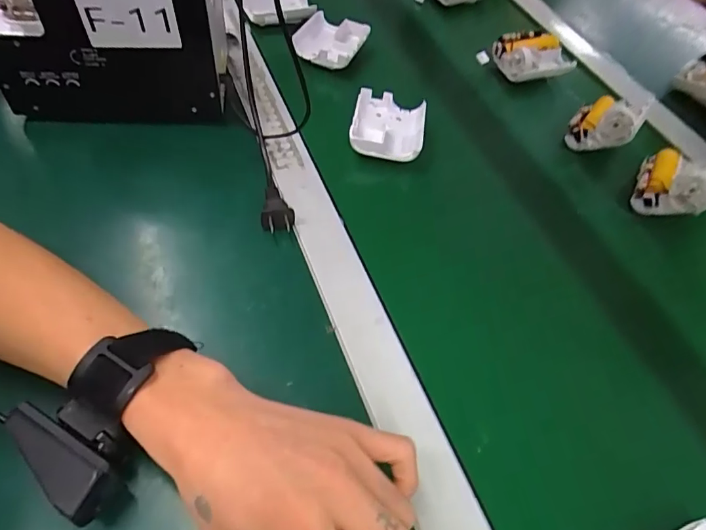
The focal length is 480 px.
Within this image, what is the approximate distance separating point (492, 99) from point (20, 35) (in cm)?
47.9

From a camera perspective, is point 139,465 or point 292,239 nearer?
point 139,465

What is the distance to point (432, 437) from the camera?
305 mm

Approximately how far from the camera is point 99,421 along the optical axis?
0.25 meters

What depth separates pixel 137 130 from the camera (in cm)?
44.6

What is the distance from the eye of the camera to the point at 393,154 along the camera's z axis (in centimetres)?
45.5

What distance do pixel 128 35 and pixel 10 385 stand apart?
26.9cm

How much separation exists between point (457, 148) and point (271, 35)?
0.947ft

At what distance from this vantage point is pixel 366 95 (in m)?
0.48

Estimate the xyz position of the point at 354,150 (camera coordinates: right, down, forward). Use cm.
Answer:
(0.2, -10.9, 45.6)

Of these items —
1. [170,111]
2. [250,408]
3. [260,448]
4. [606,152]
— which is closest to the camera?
[260,448]

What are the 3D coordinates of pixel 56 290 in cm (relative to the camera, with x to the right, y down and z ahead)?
(-16.7, 1.4, 27.0)

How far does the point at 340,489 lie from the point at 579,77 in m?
0.55

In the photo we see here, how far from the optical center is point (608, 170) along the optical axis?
1.708 feet

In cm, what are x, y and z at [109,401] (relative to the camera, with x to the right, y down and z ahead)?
(-12.8, 7.1, 25.1)

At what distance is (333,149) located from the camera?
472 millimetres

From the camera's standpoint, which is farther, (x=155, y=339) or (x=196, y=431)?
(x=155, y=339)

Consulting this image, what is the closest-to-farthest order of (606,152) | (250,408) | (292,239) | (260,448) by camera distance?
(260,448) → (250,408) → (292,239) → (606,152)

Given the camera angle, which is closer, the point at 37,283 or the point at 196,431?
the point at 196,431

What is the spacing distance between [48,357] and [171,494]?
0.10 meters

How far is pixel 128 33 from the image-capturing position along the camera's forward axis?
1.232 ft

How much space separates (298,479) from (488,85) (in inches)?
20.77

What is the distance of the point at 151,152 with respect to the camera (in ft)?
1.52
